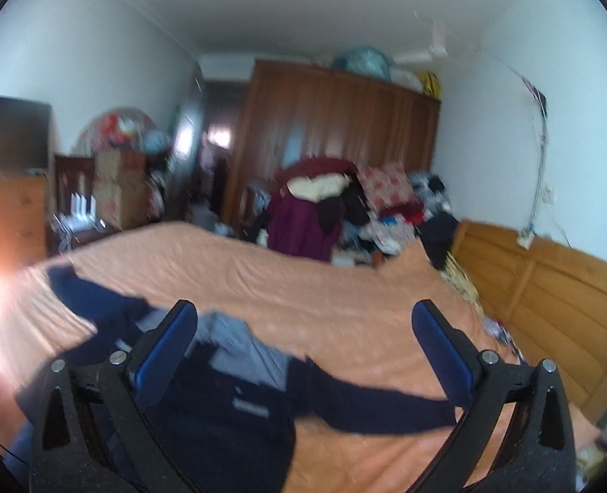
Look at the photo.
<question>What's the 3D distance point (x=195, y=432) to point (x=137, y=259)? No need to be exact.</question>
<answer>~38 in.</answer>
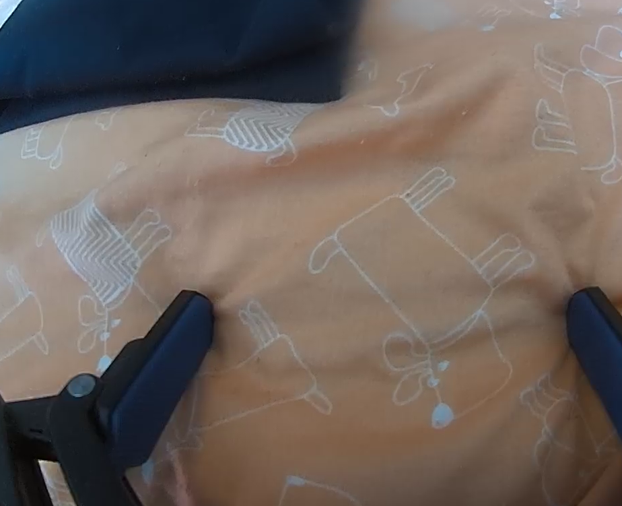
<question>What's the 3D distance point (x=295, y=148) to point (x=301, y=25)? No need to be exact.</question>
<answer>~2 in.</answer>
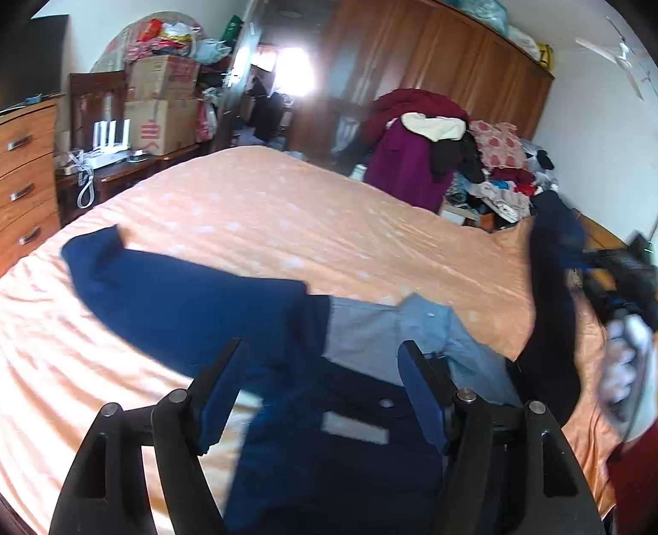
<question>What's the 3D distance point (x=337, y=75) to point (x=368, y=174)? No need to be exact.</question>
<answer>~40 in.</answer>
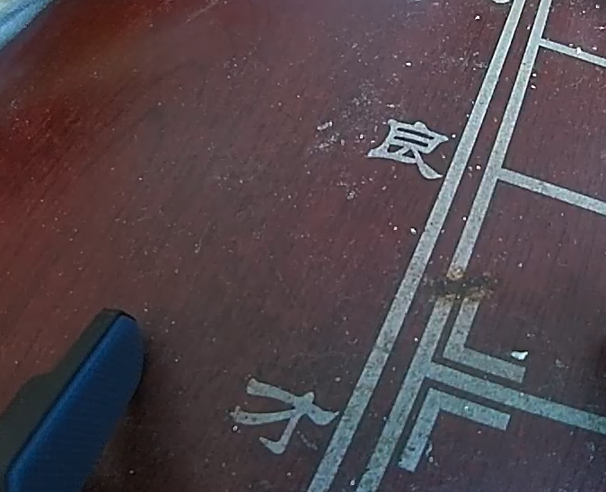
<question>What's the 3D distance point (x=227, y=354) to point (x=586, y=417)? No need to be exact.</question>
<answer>~3 in.</answer>
